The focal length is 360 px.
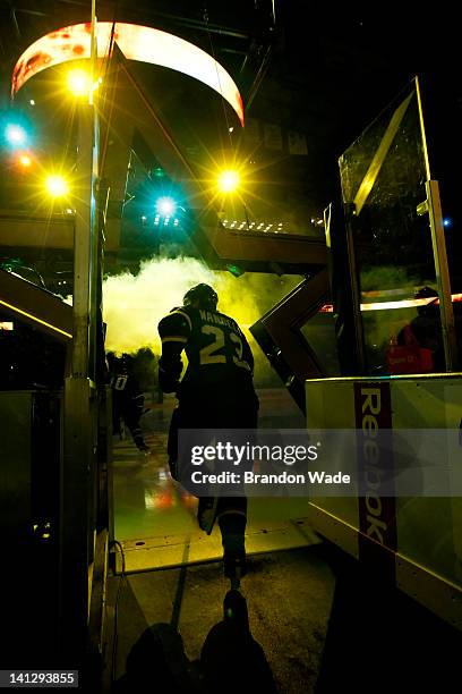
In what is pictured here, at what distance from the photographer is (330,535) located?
292 cm

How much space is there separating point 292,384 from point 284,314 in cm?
93

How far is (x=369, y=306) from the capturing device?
4.27m

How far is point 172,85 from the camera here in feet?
17.4

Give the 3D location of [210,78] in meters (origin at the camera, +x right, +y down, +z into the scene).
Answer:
(-0.30, -3.77, 5.09)

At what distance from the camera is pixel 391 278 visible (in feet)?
41.7

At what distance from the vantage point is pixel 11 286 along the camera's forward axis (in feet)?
12.3

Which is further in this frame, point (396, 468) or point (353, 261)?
point (353, 261)

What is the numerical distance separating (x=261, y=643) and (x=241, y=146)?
47.1 feet

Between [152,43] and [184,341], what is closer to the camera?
[184,341]

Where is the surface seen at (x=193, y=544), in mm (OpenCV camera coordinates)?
(-310, 1614, 2955)

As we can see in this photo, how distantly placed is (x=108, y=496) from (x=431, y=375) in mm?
2214

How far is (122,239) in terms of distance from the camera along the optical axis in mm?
13773

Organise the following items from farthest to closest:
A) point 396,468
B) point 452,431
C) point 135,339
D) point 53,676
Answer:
point 135,339
point 396,468
point 452,431
point 53,676

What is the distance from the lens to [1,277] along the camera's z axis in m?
3.78

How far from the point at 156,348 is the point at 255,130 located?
900cm

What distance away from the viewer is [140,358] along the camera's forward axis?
1862 centimetres

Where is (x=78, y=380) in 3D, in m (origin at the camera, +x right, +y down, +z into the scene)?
(-0.58, 0.13, 1.39)

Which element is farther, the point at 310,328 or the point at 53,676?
the point at 310,328

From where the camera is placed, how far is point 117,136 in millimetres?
4129

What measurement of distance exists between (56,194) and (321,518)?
34.2 ft

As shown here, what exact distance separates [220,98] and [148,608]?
20.2 ft

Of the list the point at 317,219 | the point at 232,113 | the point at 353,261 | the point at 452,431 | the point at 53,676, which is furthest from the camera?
the point at 317,219
